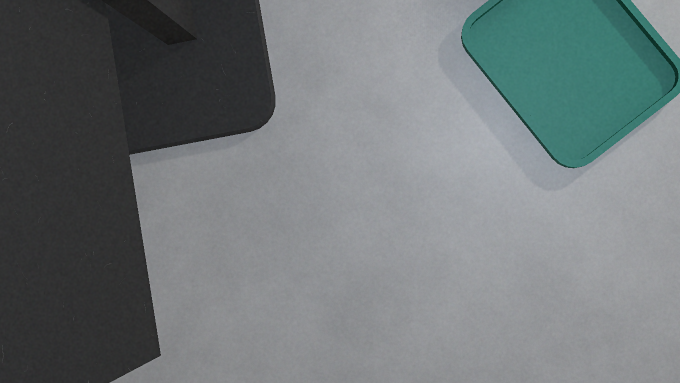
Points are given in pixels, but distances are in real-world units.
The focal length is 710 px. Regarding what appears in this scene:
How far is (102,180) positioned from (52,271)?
0.09 meters

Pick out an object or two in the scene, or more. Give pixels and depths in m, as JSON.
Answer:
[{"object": "tray", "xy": [572, 56], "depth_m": 0.557}]

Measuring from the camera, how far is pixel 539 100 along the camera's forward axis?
0.56 metres

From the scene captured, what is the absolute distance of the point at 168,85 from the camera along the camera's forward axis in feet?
1.93

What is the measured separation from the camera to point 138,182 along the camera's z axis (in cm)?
59.9

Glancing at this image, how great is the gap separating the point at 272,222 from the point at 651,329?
1.028ft

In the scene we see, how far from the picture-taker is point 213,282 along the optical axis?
23.17 inches

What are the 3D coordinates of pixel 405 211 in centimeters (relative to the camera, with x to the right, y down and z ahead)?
(5.3, 1.6, 57.2)

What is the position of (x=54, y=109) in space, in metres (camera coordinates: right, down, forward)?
(-0.152, -0.044, 0.385)

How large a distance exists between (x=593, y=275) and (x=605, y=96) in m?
0.14

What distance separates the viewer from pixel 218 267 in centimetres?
58.8

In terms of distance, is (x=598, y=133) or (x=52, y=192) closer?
(x=52, y=192)

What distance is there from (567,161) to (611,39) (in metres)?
0.11

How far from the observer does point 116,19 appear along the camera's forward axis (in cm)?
59.6

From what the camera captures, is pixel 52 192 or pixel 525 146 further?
pixel 525 146

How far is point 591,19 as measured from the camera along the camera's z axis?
1.826ft

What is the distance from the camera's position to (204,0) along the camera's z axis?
58.8 cm
